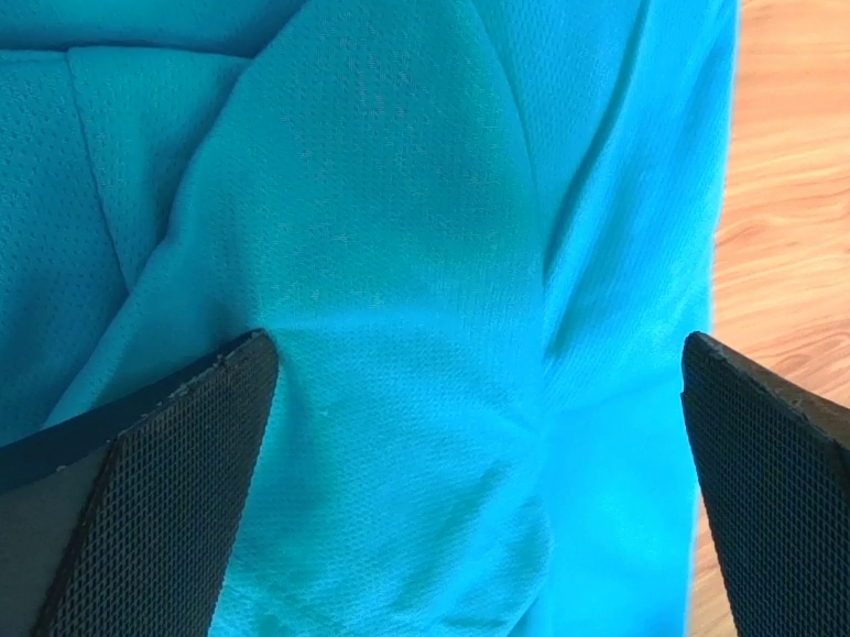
[request] Distance of the teal cloth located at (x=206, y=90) from the gripper fingertips?
[reply] About 70 mm straight-line.
